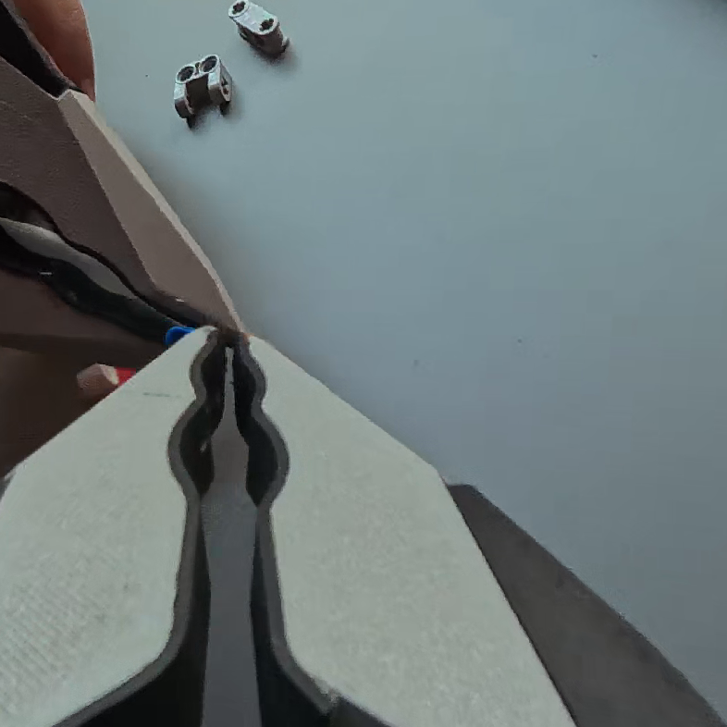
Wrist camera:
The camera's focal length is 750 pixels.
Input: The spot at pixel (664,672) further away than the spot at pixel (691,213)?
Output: no
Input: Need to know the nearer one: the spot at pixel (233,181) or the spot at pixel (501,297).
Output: the spot at pixel (501,297)
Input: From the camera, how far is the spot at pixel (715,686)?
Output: about 12.9 cm
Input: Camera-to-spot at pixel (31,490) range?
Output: about 8.7 cm
